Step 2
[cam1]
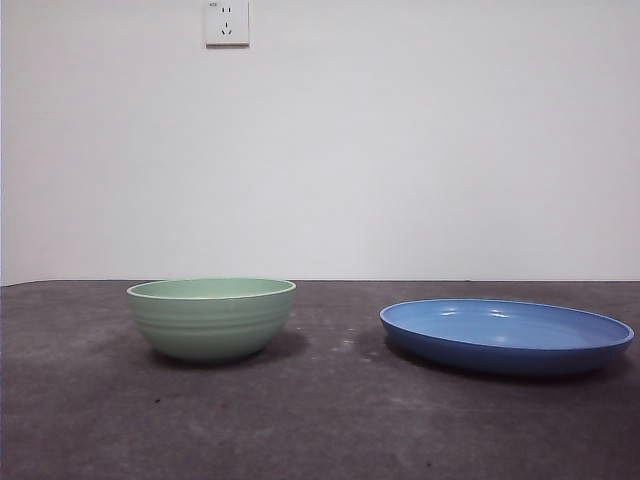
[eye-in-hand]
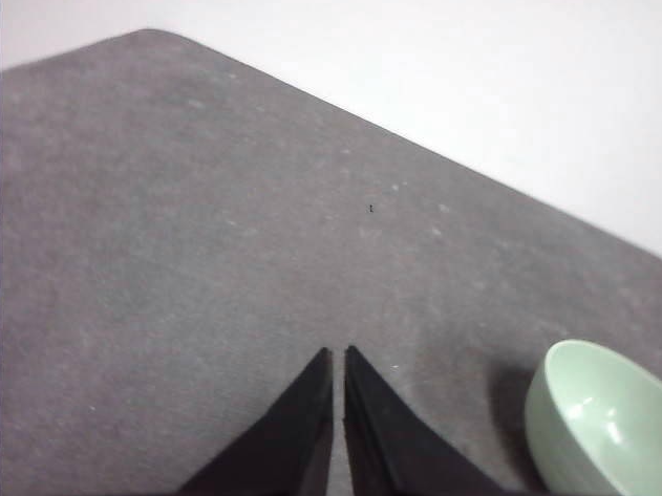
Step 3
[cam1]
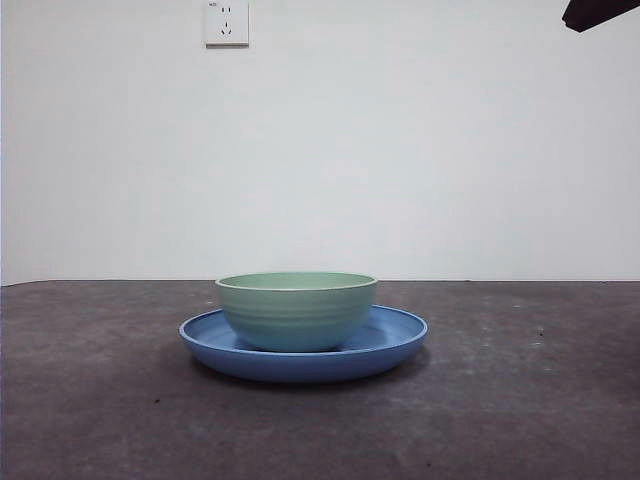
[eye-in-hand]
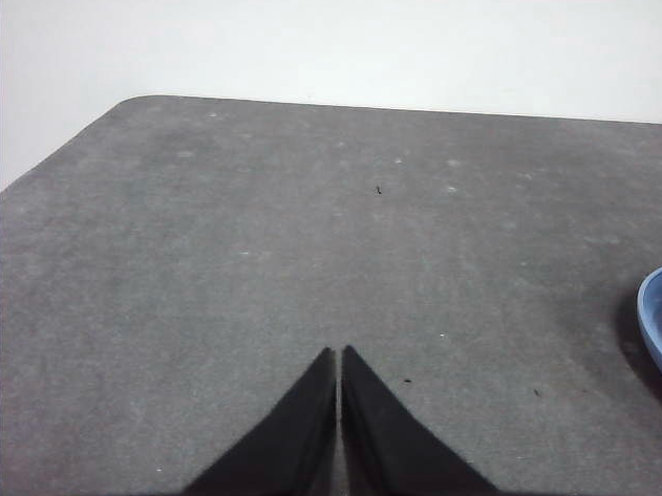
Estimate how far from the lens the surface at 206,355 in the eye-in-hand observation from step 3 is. roughly 27.8cm
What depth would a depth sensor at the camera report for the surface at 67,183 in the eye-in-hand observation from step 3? roughly 44.6cm
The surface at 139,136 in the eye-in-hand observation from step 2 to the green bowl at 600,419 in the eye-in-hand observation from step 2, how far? roughly 41.5cm
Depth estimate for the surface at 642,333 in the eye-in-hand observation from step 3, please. roughly 28.9cm
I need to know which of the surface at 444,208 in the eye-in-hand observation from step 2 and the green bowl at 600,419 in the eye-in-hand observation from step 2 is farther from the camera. the surface at 444,208 in the eye-in-hand observation from step 2
